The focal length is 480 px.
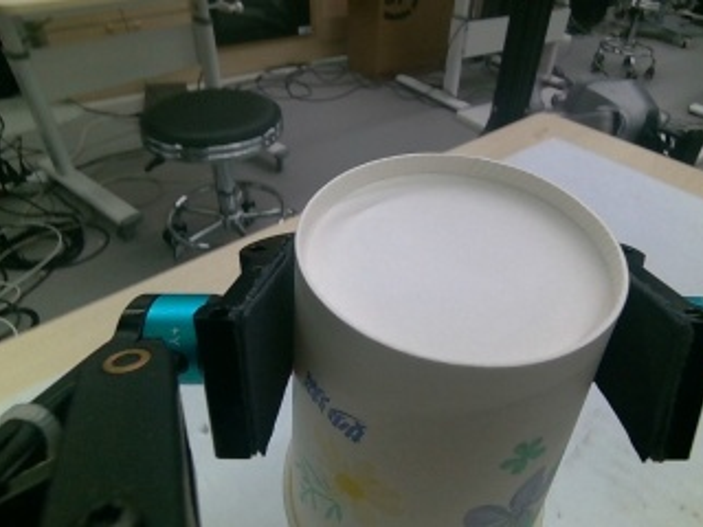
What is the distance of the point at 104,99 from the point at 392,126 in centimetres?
128.7

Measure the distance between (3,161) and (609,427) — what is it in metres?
1.910

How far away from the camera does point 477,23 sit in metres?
2.007

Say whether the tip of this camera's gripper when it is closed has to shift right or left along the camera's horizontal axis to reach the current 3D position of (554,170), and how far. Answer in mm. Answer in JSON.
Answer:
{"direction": "right", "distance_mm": 208}

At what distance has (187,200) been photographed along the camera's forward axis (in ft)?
5.162

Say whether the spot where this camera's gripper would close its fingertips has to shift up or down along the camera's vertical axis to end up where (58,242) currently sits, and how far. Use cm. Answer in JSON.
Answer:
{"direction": "up", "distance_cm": 6.5}

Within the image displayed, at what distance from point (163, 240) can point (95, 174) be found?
50.1 centimetres

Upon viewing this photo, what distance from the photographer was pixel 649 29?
3.518 meters

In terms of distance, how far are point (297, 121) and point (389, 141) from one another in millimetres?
425

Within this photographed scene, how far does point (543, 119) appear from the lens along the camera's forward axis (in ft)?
2.183

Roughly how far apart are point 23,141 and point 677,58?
3.765m

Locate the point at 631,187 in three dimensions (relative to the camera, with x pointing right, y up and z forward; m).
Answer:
(0.304, 0.082, 0.490)

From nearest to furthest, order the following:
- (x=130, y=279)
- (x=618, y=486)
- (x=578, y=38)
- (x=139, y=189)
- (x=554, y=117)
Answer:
(x=618, y=486) → (x=554, y=117) → (x=130, y=279) → (x=139, y=189) → (x=578, y=38)

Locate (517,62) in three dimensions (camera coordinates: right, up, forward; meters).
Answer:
(0.456, 0.552, 1.268)

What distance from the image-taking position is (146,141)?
3.462 ft

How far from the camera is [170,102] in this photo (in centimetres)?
115.7

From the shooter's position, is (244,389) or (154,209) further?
(154,209)

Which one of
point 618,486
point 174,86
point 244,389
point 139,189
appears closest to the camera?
point 244,389

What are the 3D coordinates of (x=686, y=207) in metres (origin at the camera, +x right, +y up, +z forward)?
(0.347, 0.058, 0.462)

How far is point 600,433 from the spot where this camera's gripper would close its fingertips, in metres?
0.223

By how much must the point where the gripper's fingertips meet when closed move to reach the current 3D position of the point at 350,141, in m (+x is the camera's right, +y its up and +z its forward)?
(-0.019, 0.504, 1.839)

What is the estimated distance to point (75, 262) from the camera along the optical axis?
53.57 inches

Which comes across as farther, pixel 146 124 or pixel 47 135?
pixel 47 135

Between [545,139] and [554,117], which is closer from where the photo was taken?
[545,139]

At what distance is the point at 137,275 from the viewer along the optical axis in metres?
1.324

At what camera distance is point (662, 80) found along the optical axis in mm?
2688

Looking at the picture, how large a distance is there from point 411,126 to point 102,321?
189.3 cm
